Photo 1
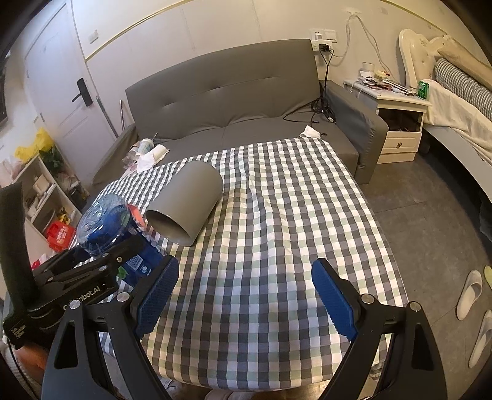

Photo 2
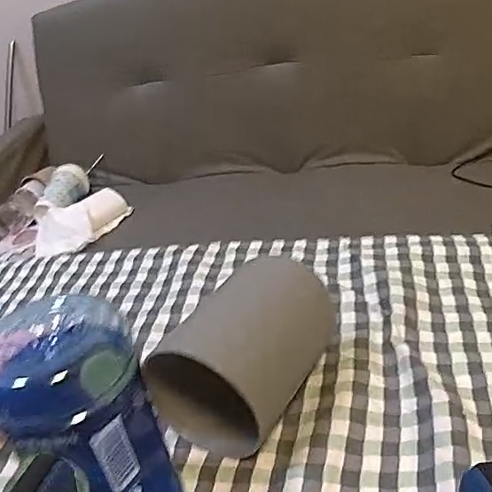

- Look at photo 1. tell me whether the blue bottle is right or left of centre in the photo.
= left
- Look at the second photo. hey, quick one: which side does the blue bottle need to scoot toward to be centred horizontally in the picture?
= right
